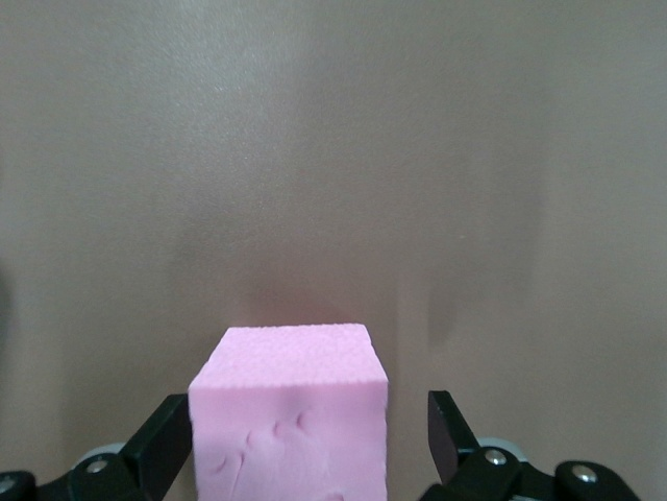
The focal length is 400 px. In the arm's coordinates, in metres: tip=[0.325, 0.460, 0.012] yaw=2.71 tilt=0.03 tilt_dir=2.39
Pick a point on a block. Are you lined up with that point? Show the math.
Block: at (289, 413)
Going straight down, the gripper lands at: (309, 399)
Offset right in the image ≈ -0.004 m
Offset up in the image ≈ 0.019 m, after correcting for the viewing angle (in raw pixels, the point is below the landing spot)
Image right, in the arm's axes = (cos(yaw), sin(yaw)) = (cos(2.71), sin(2.71)) = (-0.908, 0.418)
Image up, in the arm's axes = (-sin(yaw), cos(yaw)) = (-0.418, -0.908)
Move = offset right * image right + offset up * image up = -0.004 * (-0.908, 0.418) + 0.019 * (-0.418, -0.908) = (-0.004, -0.019) m
Target = tip + move = (0.325, 0.460) + (-0.004, -0.019) = (0.321, 0.441) m
Distance to move = sqrt((-0.004)^2 + (-0.019)^2) = 0.019 m
Lined up (within 0.02 m)? 0.019 < 0.02, so yes
